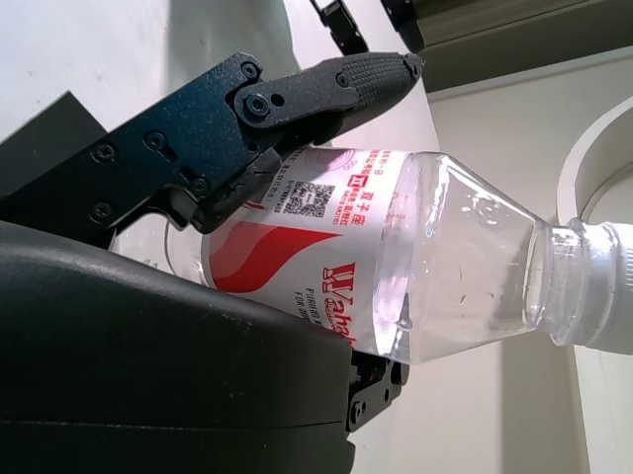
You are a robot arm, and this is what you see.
Query: When you look at this picture and think about how far things are from the camera, which would you say is nearer, the surface at x=185, y=37 or the surface at x=248, y=46?
Result: Measured from the camera, the closer of the surface at x=185, y=37 and the surface at x=248, y=46 is the surface at x=185, y=37.
Query: How far away does the surface at x=207, y=34 sit from the point where this was shot? No need to be exact.
Result: From where the picture was taken, the surface at x=207, y=34 is about 30 centimeters away.
Query: The surface at x=301, y=61 further away than the surface at x=55, y=217? Return a boolean.
Result: True
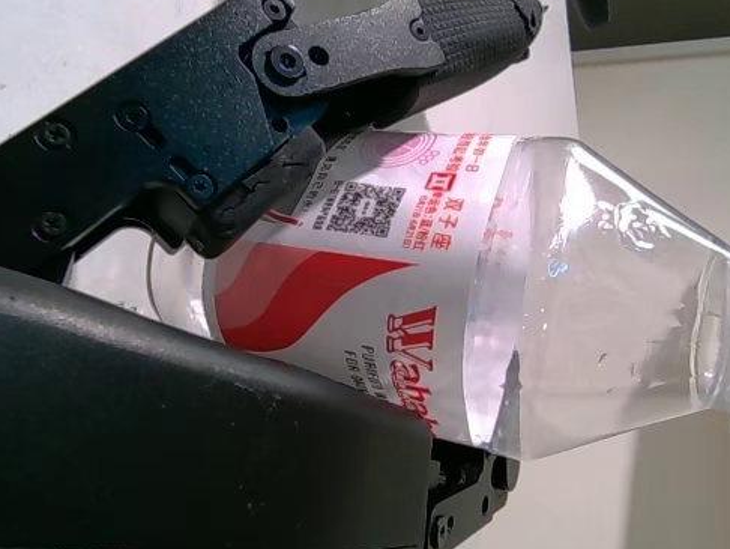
Query: When you look at this picture and think about how far things are from the camera, which would you say is nearer, the surface at x=400, y=241 or the surface at x=47, y=21?
Result: Measured from the camera, the closer of the surface at x=400, y=241 and the surface at x=47, y=21 is the surface at x=400, y=241.
Query: How far away does the bottle located at x=499, y=312 sit from the point where this was shot? No need to be exact.
Result: From where the picture was taken, the bottle located at x=499, y=312 is about 8 centimeters away.
Query: The surface at x=407, y=294 further away than the surface at x=594, y=134? Return a boolean.
Result: False
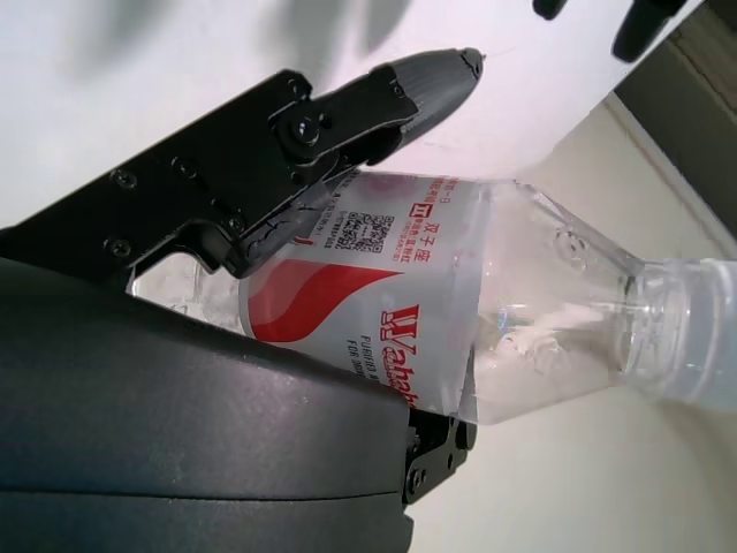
Query: How far away does the surface at x=299, y=59 sit from the point where this was shot? No need to be exact.
Result: From where the picture was taken, the surface at x=299, y=59 is about 29 centimeters away.
